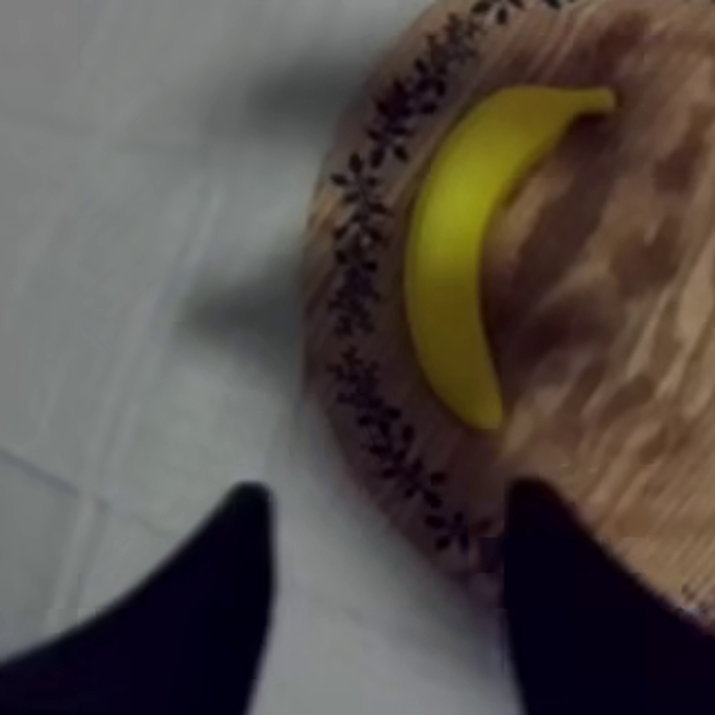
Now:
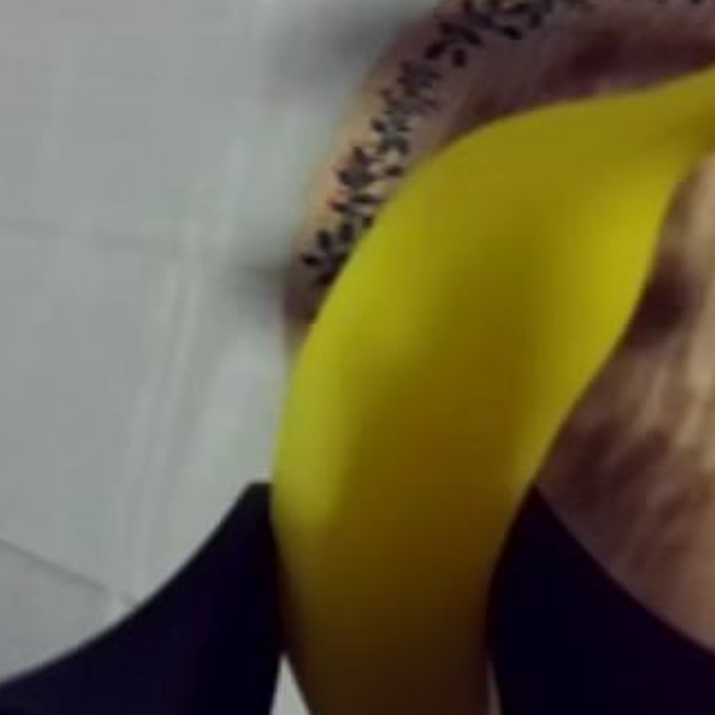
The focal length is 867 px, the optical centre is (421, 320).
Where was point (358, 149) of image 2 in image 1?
[399, 84]
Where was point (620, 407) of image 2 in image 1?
[612, 350]
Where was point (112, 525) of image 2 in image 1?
[92, 425]
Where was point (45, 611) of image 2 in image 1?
[5, 512]
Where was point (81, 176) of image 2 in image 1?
[118, 80]
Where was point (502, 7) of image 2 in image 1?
out of view
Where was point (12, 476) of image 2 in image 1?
out of view
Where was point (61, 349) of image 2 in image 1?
[69, 245]
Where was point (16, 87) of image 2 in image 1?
out of view
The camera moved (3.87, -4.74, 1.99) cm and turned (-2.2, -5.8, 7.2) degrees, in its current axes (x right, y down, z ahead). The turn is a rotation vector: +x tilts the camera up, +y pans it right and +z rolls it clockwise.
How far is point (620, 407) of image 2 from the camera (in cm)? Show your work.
Match in image 1: (612, 350)
Lens distortion: small
With the camera's turn undone = (612, 350) rotated by (2.2, 5.8, -7.2) degrees = (706, 287)
Shift in y = 287 - 407 = -120 px
Pixels from centre = 287 - 320 = -33 px
Depth = (focal length * move down - pixels from centre * move ahead) / shift = (867 * (-4.74) - (-33) * 1.99) / (-120) = (-4109.58 - (-65.67)) / (-120) = -4043.91 / (-120) = 33.7 cm
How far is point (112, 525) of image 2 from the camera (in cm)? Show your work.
Match in image 1: (92, 425)
Lens distortion: too large to triangulate
Depth: about 39.5 cm
